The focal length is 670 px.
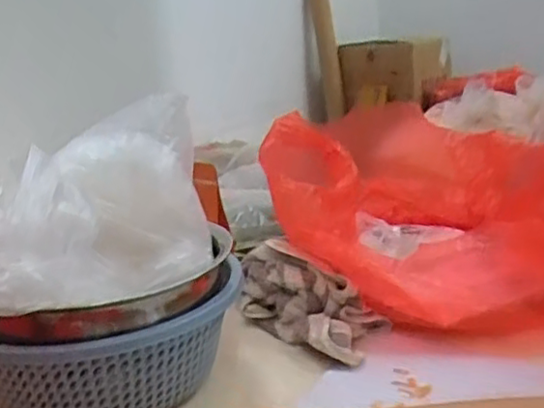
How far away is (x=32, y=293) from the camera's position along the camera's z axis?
56.1cm

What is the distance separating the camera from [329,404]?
690mm

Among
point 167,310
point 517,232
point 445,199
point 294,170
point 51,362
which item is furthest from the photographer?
point 445,199

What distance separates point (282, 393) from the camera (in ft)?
2.414

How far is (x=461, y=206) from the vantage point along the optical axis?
0.988 meters

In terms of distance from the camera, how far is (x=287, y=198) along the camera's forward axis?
81.0 centimetres

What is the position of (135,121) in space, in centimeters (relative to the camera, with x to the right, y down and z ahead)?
(-13.4, -8.1, 65.7)

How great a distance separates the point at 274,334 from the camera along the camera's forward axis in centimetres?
82.8

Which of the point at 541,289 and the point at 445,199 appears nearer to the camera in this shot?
the point at 541,289

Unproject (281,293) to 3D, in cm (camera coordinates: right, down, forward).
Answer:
(1.2, 11.1, 83.7)

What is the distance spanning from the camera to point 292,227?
2.703 feet

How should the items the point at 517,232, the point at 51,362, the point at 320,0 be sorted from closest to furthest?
the point at 51,362 → the point at 517,232 → the point at 320,0

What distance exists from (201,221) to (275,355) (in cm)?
19.8

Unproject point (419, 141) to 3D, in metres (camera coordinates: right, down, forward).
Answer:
(0.236, -0.100, 1.085)

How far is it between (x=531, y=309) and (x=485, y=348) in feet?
0.231

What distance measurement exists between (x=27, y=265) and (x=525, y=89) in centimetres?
133.8

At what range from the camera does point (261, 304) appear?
0.857m

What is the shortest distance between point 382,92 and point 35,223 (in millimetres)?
2047

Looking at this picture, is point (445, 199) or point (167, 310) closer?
point (167, 310)

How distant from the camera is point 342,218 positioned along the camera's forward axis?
0.828 metres

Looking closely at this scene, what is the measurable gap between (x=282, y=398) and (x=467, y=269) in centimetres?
27.6

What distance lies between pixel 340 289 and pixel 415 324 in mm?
97

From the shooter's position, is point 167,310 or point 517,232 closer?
point 167,310
